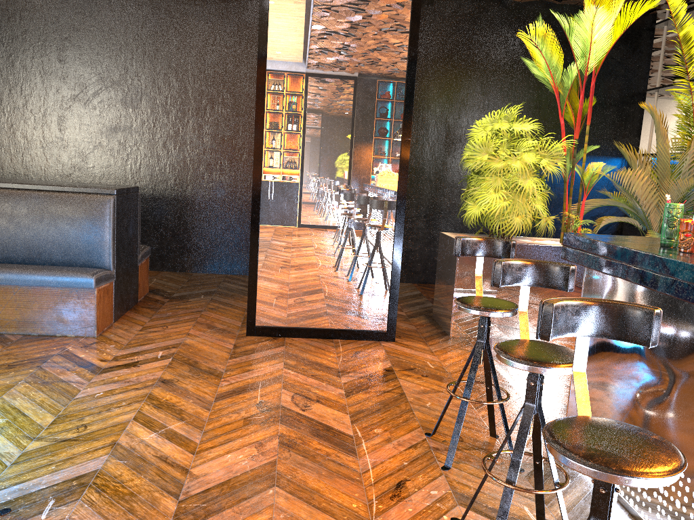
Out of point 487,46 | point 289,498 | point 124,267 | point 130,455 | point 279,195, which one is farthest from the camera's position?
point 487,46

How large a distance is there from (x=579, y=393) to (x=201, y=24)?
6.81 metres

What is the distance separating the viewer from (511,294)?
5.37 m

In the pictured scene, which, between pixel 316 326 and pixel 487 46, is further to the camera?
pixel 487 46

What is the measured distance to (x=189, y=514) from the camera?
2.43m

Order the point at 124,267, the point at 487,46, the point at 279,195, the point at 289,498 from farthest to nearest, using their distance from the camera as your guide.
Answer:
1. the point at 487,46
2. the point at 124,267
3. the point at 279,195
4. the point at 289,498

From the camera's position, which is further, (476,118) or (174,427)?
(476,118)

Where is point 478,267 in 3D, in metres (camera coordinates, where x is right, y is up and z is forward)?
(0.71, -0.04, 3.26)

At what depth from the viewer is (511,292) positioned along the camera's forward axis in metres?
5.37

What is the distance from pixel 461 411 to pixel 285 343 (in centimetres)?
214

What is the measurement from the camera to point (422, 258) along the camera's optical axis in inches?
309

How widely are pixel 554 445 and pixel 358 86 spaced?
12.6 feet

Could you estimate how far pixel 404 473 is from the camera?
9.43 feet

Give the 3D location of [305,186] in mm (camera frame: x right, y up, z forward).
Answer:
(-332, 596, 4870)

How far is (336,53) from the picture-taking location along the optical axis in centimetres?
473

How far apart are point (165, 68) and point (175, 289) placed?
2.72m

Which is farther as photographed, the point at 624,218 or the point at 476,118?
the point at 476,118

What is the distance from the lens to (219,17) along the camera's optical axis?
23.6 ft

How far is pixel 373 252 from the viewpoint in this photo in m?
5.00

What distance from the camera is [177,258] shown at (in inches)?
299

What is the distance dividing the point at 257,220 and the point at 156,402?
1809 millimetres

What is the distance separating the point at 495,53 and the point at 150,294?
5061 mm

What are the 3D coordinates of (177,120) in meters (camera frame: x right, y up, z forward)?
(-2.06, 1.70, 7.34)
